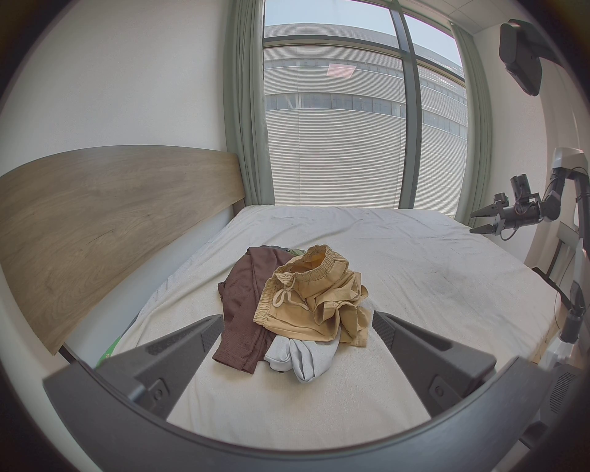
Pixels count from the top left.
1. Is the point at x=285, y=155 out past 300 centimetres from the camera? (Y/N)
N
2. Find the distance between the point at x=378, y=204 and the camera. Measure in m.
Approximately 1.465 metres
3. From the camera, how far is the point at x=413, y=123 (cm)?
Approximately 106.8 centimetres
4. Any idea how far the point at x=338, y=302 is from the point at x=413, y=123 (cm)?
Approximately 173.7 centimetres
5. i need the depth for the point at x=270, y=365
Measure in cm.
Approximately 23.4 centimetres
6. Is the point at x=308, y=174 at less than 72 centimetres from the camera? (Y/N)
N
